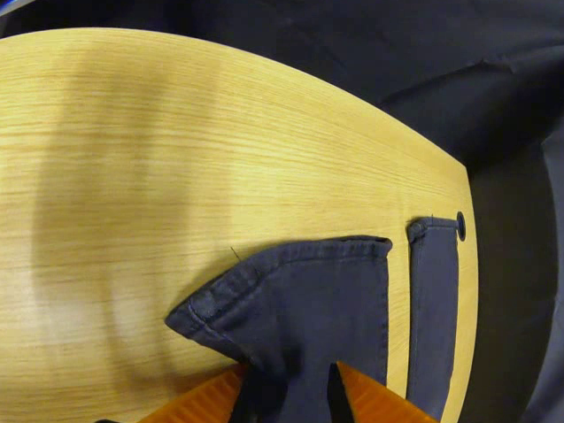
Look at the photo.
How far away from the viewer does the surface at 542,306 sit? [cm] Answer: 35.0 cm
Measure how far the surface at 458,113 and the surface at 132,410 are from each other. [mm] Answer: 756 mm
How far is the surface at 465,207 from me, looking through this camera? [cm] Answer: 48.0 cm
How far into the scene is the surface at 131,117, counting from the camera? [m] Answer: 0.128 m
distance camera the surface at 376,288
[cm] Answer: 22.1 cm
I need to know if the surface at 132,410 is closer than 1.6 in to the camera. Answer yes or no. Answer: No
